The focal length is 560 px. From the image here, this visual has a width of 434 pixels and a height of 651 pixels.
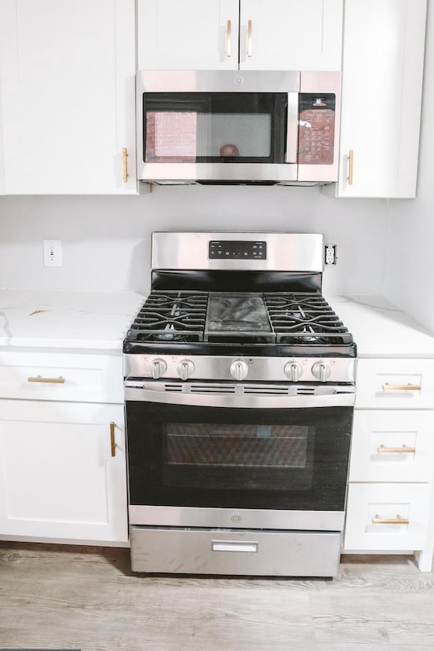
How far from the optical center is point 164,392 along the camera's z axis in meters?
1.80

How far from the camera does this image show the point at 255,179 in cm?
199

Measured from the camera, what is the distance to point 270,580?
2.01m

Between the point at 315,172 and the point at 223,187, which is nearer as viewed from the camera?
the point at 315,172

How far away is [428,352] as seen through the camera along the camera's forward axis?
1843 mm

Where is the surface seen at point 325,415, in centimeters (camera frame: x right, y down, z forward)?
(35, 29, 182)

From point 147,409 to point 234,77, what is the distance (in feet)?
3.86

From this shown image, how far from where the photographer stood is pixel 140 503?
1.91 m

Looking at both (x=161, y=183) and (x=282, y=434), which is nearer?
(x=282, y=434)

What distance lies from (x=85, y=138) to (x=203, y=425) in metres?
1.12

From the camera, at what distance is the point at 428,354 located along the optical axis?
6.07 feet

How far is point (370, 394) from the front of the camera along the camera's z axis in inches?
73.6

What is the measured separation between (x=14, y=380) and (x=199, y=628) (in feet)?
3.27

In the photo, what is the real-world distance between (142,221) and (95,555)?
1346 millimetres

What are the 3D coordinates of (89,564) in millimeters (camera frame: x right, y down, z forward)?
(-464, 865, 2055)

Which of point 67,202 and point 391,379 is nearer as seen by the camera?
point 391,379

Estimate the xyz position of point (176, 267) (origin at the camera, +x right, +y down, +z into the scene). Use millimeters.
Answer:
(-165, -241, 2315)

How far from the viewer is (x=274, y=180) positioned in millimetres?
2009

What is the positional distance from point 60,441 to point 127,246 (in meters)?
0.91

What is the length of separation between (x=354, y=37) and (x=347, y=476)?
151cm

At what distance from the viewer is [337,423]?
1.83m
